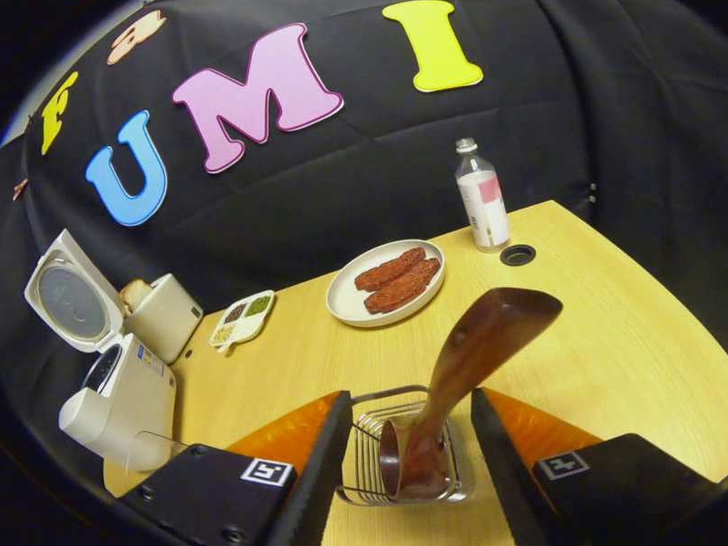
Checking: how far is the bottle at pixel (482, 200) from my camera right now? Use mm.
359 millimeters
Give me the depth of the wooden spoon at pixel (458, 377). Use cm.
10.4 centimeters
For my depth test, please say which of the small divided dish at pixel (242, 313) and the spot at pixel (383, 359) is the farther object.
The small divided dish at pixel (242, 313)
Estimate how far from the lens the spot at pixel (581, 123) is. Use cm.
46.4 centimeters
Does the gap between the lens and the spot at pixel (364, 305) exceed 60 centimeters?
Nope
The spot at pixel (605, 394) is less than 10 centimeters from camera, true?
Nope
